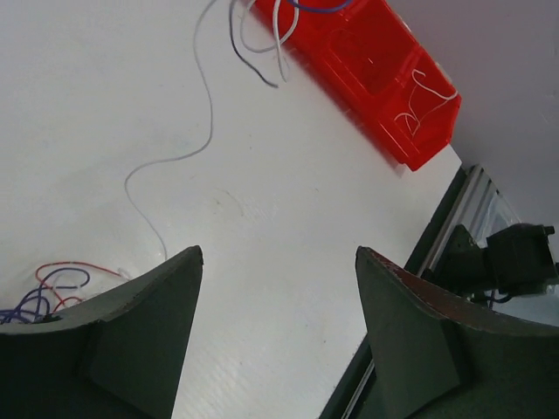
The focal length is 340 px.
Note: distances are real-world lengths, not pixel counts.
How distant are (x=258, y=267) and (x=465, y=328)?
30.3cm

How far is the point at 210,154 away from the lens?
368 mm

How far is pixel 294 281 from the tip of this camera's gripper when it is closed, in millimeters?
235

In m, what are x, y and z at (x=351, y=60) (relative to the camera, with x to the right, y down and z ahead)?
(0.117, -0.259, 0.573)

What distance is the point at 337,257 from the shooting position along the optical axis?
42.2cm

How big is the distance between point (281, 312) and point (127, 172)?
0.205 m

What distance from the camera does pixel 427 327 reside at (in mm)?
78

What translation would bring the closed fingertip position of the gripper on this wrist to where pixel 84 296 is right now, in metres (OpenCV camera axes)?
(-0.152, 0.046, 0.115)

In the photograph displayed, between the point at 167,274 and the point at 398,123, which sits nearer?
the point at 167,274

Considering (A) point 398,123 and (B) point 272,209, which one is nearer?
(B) point 272,209

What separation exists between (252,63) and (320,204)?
0.205m

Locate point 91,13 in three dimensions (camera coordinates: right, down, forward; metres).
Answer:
(-0.193, -0.204, 0.343)

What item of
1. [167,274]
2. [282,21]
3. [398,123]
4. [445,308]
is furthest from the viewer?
[398,123]

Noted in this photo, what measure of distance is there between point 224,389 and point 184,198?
0.180 metres

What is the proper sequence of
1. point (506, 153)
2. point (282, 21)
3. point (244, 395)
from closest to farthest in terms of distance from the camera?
point (244, 395) < point (282, 21) < point (506, 153)

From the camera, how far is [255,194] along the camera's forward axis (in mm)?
385

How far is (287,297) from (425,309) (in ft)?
0.967

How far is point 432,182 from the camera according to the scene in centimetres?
60.2

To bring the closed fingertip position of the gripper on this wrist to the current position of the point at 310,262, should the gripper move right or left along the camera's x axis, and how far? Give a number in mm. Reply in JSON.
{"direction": "right", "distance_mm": 35}

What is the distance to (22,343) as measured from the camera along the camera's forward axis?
0.048 metres

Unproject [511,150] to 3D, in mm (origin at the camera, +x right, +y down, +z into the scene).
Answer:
(458, -128, 676)

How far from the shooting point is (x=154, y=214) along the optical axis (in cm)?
31.5

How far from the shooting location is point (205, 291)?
31.9 cm

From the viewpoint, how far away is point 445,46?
0.642 meters

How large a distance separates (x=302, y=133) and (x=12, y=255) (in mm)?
337

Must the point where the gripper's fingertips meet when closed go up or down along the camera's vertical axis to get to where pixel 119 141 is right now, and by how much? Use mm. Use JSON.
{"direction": "up", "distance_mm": 85}

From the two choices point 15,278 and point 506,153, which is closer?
point 15,278
